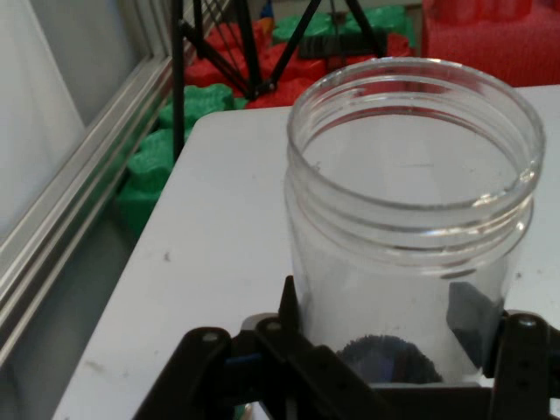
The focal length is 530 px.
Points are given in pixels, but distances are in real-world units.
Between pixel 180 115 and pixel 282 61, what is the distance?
0.729 ft

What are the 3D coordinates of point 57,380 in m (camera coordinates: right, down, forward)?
(-0.305, 0.234, 0.734)

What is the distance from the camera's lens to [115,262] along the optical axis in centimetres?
91.6

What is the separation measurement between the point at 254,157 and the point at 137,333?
277 millimetres

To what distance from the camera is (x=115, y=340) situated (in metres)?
0.452

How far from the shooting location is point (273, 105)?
2.883ft

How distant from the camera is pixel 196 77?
1.012m

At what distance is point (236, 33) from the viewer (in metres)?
1.139

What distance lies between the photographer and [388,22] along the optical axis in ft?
3.541

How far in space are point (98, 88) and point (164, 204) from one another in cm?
37.9

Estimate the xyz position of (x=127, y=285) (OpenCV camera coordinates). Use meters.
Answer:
(-0.144, 0.072, 0.503)

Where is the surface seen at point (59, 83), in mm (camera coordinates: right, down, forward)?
(-321, -186, 781)

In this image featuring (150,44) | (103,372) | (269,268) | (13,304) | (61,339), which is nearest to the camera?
(103,372)

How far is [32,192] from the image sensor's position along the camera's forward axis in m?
0.694

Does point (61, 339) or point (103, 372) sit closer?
point (103, 372)

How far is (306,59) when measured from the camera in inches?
38.87

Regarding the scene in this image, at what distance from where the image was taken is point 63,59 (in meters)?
0.792

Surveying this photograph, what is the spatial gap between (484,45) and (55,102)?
0.599 metres

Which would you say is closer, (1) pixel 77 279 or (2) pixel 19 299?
(2) pixel 19 299

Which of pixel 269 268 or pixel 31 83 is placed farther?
pixel 31 83

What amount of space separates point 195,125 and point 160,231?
22.9cm

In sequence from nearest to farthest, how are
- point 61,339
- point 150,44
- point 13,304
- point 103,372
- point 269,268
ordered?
point 103,372, point 269,268, point 13,304, point 61,339, point 150,44

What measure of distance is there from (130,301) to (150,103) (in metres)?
0.518
